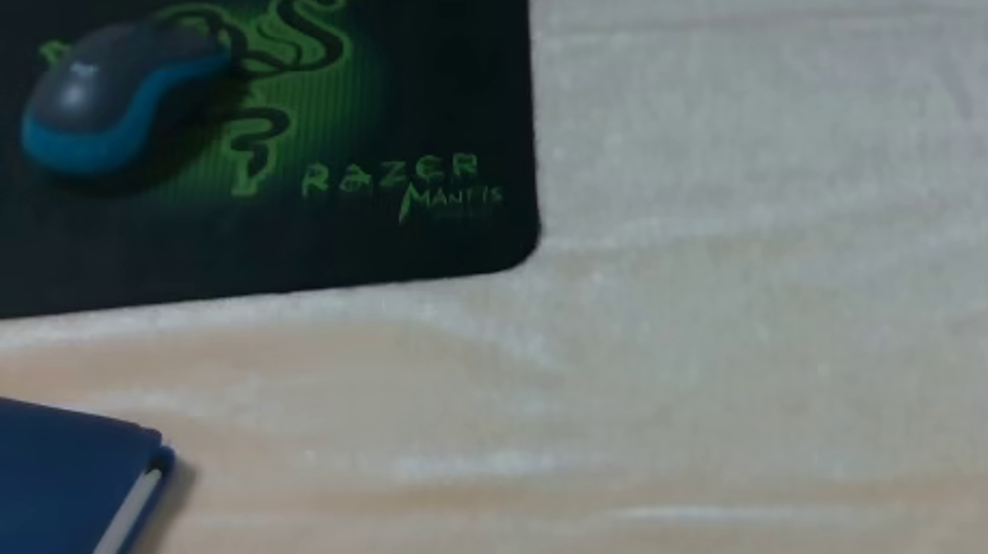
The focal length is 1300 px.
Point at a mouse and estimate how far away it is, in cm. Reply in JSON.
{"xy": [106, 106], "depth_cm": 49.5}
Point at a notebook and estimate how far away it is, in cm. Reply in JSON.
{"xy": [78, 479], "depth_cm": 41.8}
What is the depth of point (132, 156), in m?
0.511
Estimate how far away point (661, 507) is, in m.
0.422
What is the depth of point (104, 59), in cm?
50.0
